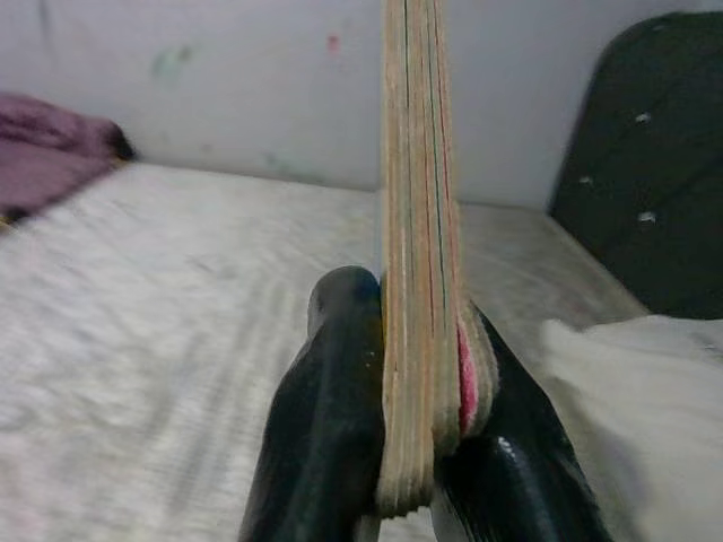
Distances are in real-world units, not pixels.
Between point (79, 288) and point (240, 395), what's the distance? A rough figure will do.
15 inches.
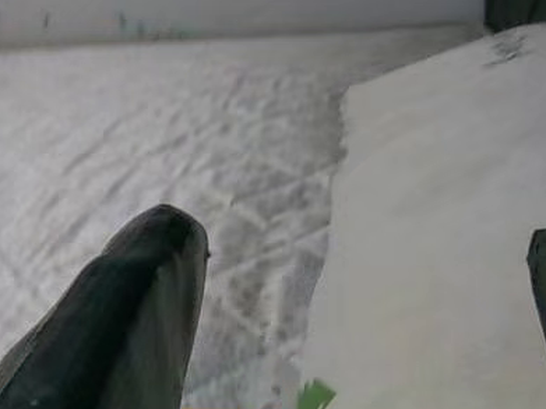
Between point (172, 324) and point (448, 381), what's the distance? A rough figure will do.
5 inches.
